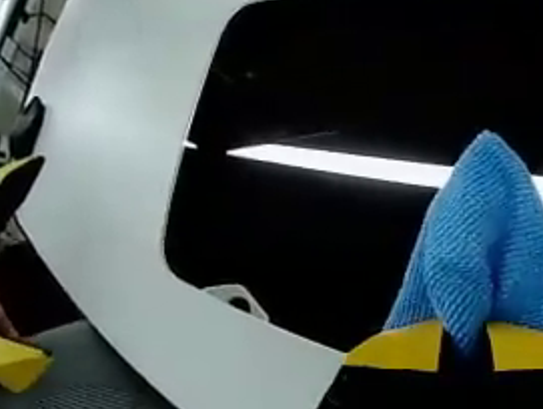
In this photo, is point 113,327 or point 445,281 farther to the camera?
point 113,327

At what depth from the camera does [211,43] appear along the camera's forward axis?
10.24 inches

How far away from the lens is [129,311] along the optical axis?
271 mm

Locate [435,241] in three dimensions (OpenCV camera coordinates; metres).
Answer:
(0.043, 0.010, 0.105)

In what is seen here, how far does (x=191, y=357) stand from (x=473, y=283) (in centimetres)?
17.1

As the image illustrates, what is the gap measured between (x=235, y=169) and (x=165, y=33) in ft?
0.548

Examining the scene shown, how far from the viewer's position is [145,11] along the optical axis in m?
0.357

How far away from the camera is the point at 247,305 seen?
19.1cm

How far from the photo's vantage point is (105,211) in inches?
12.36

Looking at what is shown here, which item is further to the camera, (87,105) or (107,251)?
(87,105)

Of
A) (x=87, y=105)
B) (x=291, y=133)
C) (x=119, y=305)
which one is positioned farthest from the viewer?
(x=87, y=105)

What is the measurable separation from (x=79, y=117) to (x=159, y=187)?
0.208 meters

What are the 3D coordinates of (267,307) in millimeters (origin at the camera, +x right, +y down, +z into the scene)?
(-4, 45, 183)

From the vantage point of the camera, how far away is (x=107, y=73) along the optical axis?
378mm

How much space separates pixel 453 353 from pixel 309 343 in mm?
85

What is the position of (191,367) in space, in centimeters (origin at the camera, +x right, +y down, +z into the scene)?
(-5.0, 8.9, 22.0)

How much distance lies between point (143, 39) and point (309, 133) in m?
0.232

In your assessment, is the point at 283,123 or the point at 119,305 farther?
the point at 119,305

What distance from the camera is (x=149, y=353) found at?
0.820 feet

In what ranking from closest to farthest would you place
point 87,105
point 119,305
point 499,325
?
point 499,325 < point 119,305 < point 87,105

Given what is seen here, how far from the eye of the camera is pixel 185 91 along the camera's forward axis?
0.266m

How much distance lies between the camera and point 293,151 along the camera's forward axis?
0.607 feet

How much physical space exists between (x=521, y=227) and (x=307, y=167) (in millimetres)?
97
